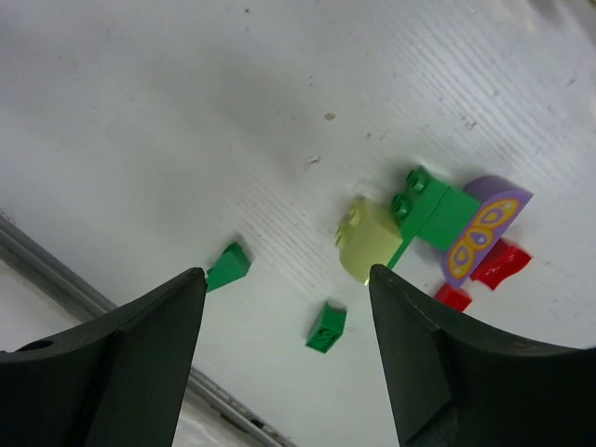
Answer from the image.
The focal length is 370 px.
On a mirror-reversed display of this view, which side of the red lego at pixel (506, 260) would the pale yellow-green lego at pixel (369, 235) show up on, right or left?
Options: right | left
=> right
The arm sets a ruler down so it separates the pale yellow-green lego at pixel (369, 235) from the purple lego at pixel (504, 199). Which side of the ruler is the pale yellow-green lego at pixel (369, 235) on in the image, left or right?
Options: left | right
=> left
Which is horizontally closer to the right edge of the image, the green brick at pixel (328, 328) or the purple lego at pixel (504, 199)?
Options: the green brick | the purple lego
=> the purple lego
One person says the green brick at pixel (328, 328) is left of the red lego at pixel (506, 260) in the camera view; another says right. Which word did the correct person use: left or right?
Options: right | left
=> left
